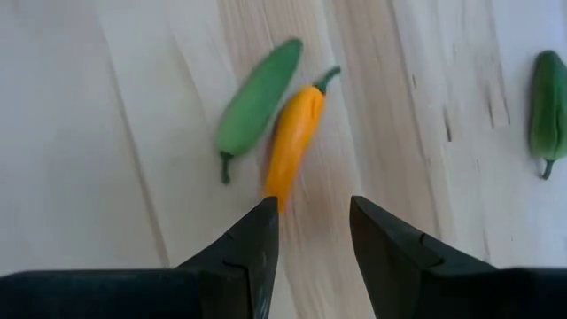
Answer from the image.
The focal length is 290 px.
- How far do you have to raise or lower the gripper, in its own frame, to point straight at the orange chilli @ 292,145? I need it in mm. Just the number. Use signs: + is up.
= 23
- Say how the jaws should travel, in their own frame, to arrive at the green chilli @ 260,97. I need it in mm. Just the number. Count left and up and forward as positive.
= 21, 40, 14
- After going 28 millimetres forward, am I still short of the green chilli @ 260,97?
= No
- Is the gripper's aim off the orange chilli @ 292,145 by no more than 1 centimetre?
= No
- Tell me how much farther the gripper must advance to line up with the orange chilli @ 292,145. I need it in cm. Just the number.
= 1
